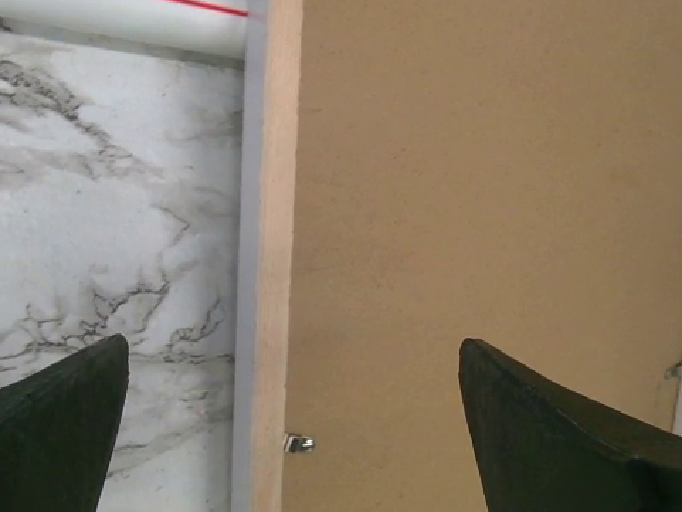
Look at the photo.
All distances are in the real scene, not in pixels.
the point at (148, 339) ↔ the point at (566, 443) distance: 186 mm
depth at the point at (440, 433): 284 mm
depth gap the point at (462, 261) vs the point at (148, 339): 49 mm
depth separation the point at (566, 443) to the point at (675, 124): 266 mm
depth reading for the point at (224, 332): 247 mm
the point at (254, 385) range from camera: 220 mm
